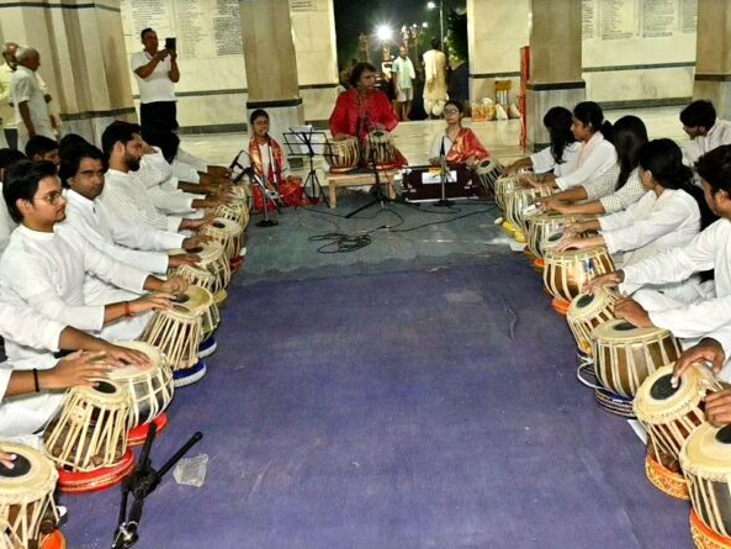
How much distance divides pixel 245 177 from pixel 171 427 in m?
4.68

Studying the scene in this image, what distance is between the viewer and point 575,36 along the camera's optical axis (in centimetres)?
1022

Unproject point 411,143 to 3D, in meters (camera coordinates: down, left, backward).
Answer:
(-2.02, -0.71, -12.00)

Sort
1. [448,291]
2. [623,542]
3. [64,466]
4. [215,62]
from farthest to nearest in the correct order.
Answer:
[215,62], [448,291], [64,466], [623,542]

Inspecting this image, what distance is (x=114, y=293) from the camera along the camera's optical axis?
396 centimetres

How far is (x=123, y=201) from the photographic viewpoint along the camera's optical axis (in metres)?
4.72

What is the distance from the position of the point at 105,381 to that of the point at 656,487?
1.91m

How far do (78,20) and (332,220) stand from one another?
15.7ft

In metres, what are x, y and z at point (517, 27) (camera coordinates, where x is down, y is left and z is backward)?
(-4.80, -2.96, -15.02)

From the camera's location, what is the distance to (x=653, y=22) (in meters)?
14.9

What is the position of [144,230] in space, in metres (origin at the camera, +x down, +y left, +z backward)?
(-0.25, 1.26, -4.48)

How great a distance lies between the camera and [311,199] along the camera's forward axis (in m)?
8.01

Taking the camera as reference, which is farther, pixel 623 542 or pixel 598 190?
pixel 598 190

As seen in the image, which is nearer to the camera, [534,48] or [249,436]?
[249,436]

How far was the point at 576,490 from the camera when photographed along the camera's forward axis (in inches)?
104

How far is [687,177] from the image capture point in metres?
3.74

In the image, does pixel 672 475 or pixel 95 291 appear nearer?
pixel 672 475

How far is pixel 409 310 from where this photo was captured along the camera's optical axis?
4.58 metres

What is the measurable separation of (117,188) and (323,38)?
10.9m

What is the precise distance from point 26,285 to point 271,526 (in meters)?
1.41

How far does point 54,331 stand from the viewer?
287 centimetres

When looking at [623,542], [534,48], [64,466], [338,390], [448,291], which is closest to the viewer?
[623,542]

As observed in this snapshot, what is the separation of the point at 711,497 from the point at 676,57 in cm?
1492
